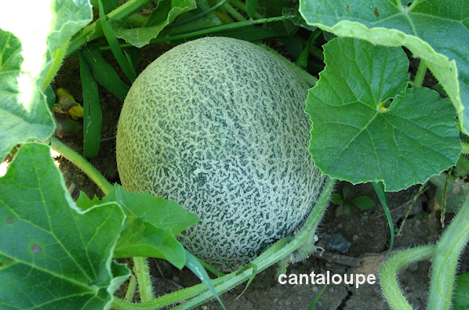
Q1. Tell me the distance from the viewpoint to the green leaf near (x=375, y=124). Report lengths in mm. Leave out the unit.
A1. 471

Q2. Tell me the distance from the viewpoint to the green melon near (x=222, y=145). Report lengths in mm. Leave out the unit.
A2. 480

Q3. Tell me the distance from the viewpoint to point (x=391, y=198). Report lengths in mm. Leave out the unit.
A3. 622

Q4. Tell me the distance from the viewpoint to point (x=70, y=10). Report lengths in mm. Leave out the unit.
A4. 435

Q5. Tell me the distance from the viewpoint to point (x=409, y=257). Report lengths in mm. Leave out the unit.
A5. 534

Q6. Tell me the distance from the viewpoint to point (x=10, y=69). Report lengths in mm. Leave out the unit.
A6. 435

